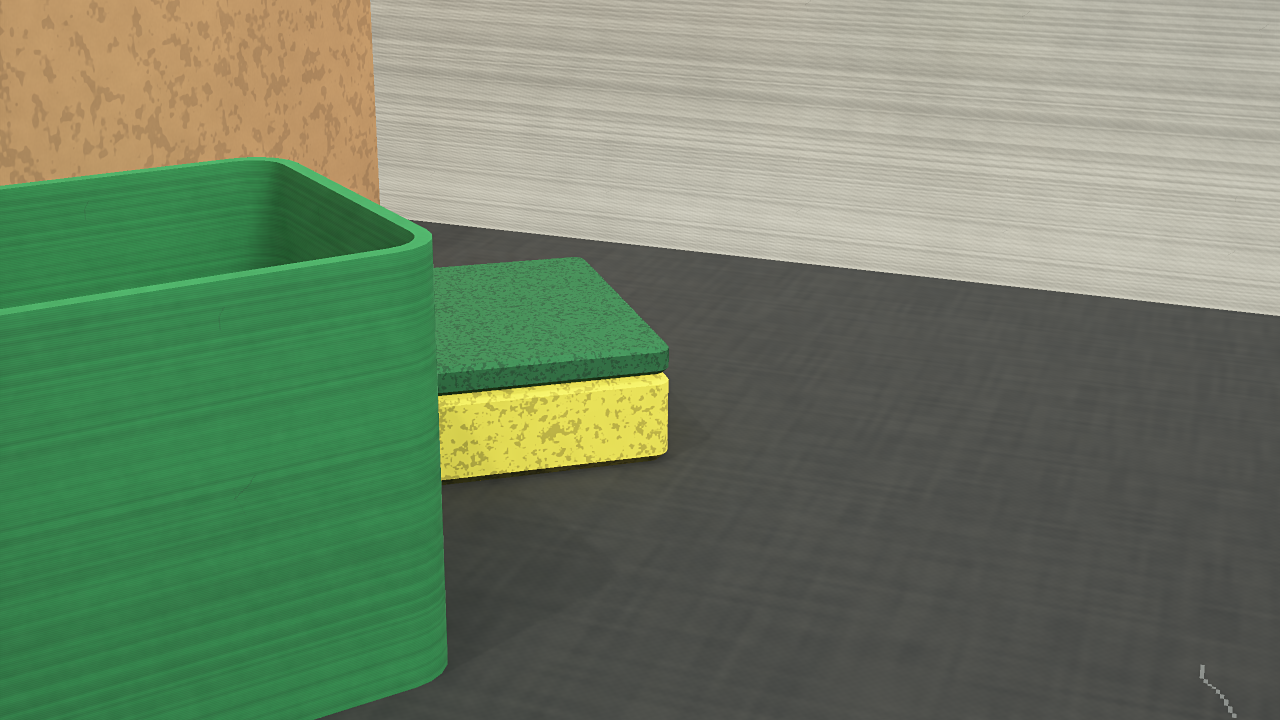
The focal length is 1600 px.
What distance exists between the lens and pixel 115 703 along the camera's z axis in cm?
22.1

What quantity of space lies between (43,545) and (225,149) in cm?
19.5

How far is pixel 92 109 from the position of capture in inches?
13.23

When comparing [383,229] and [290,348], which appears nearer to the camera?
[290,348]

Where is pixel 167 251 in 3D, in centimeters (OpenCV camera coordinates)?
(-8.1, -1.9, 27.5)

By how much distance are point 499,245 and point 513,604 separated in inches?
8.81

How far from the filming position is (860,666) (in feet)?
0.840

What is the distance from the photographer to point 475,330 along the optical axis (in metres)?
0.331

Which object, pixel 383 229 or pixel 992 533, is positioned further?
pixel 992 533

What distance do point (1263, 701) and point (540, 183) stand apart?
0.445 meters

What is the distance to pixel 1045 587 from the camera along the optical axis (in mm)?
282

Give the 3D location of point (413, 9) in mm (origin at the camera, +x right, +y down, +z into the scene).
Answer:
(-92, -142, 647)

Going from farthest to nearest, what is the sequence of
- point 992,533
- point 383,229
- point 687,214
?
point 687,214, point 992,533, point 383,229

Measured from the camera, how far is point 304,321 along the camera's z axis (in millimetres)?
220

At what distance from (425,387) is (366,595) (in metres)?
0.033

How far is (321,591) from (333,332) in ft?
0.130

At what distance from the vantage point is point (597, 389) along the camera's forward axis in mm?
321

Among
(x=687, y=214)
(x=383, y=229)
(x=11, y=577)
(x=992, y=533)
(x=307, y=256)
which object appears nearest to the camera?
(x=11, y=577)

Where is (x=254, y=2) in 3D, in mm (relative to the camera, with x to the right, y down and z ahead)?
(-95, -88, 393)

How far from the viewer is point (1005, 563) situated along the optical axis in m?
0.290

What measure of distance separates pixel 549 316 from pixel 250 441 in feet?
0.412

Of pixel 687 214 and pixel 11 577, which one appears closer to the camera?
pixel 11 577

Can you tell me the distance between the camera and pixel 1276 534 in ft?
0.992
